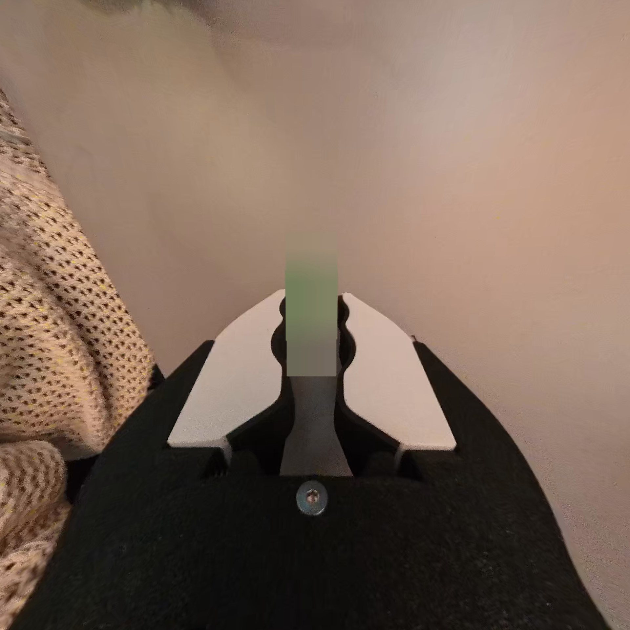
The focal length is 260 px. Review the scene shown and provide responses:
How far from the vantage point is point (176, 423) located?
6.6cm

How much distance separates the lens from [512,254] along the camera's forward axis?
13.5 centimetres

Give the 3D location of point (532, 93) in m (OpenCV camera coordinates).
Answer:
(0.104, -0.106, 0.127)

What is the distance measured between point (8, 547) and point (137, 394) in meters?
0.129

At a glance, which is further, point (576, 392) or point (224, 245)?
point (224, 245)

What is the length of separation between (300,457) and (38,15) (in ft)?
1.259

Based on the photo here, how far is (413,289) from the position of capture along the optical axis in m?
0.149

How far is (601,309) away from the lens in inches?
4.99

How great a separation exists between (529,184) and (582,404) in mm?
112

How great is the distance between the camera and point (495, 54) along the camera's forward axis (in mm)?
130

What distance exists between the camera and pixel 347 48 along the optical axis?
0.483 feet

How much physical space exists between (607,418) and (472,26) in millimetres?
204

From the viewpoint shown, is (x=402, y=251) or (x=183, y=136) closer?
(x=402, y=251)

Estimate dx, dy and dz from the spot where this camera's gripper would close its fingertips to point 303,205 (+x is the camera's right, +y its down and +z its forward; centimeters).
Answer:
(-0.7, -5.8, 1.9)

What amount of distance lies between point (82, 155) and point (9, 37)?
0.121 meters

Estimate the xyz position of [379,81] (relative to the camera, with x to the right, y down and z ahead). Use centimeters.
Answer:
(3.5, -12.8, 14.5)

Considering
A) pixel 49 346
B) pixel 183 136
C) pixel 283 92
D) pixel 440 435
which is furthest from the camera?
pixel 49 346

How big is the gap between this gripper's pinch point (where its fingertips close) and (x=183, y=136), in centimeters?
14.8

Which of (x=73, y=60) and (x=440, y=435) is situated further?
(x=73, y=60)

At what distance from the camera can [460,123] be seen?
0.447 ft

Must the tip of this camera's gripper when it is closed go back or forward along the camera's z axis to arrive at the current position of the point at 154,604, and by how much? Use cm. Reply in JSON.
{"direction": "back", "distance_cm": 10.5}

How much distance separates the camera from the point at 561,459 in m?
0.136

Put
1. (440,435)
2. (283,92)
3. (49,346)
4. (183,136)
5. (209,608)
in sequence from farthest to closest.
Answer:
1. (49,346)
2. (183,136)
3. (283,92)
4. (440,435)
5. (209,608)

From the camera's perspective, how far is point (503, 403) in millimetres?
141

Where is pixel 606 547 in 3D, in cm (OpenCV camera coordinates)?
(14.7, 11.7, 13.3)

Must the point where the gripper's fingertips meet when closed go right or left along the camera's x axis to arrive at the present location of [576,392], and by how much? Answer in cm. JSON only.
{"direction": "right", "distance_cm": 13.0}

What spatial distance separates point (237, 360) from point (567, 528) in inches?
7.52
